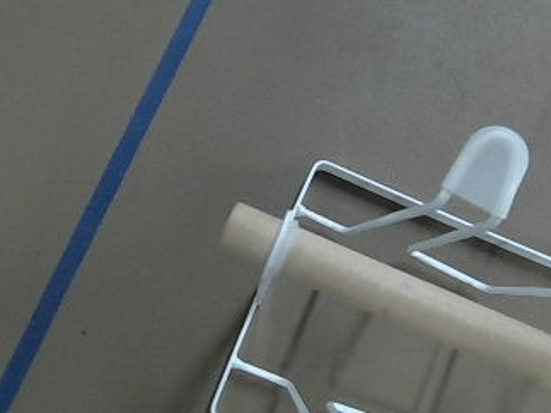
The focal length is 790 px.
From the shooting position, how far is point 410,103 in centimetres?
39.7

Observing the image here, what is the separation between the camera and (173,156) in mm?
390

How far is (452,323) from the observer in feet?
0.673

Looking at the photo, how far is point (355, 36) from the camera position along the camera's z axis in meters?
0.403

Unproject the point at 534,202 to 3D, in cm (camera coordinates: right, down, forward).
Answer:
(12.9, -0.2, 38.9)

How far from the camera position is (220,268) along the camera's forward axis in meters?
0.380

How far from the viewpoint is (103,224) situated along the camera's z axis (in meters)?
0.383

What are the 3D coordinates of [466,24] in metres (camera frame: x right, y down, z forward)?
(0.098, -0.093, 0.405)

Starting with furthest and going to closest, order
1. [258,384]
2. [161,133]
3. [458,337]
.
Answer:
[161,133], [258,384], [458,337]

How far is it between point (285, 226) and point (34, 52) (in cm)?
24.2

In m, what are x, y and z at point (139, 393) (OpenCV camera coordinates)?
(-0.064, 0.088, 0.369)

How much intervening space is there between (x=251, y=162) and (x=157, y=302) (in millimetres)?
82

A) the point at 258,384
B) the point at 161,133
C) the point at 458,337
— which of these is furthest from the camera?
the point at 161,133

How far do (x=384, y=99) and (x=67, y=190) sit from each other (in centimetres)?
16.3

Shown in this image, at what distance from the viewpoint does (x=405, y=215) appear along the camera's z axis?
381 mm

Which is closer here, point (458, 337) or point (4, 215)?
point (458, 337)

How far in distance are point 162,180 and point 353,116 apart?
10.0 centimetres

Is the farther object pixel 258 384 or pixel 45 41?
pixel 45 41

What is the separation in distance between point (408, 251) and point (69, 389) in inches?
6.85

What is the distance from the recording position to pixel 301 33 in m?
0.403

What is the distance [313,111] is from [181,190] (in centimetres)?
7.6

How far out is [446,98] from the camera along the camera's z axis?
398mm

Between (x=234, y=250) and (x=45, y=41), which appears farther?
(x=45, y=41)
